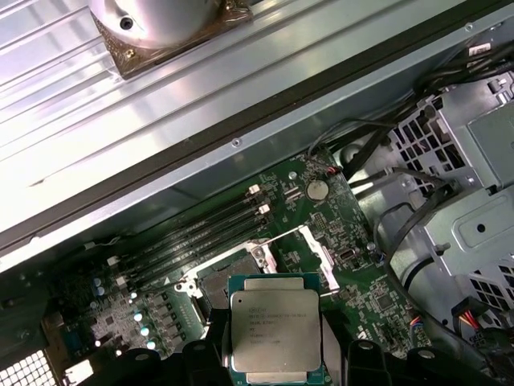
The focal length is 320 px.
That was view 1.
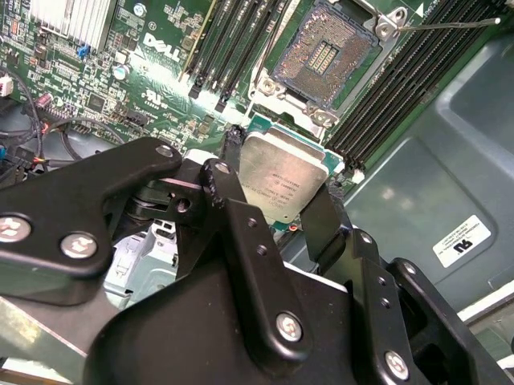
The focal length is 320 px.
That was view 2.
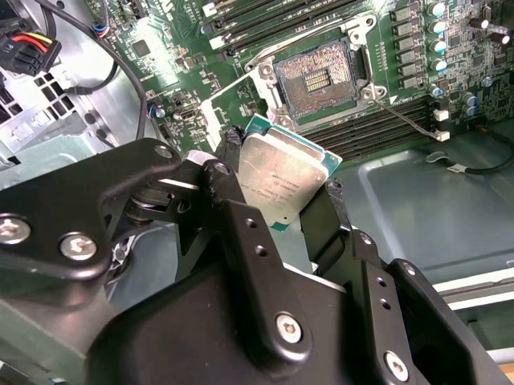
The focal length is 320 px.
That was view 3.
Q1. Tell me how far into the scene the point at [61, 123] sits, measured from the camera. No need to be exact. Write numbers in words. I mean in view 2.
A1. Twenty-four centimetres

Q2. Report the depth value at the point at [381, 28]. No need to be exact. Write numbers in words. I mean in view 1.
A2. Thirty-three centimetres

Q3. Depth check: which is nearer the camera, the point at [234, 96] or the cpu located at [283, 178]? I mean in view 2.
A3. The cpu located at [283, 178]

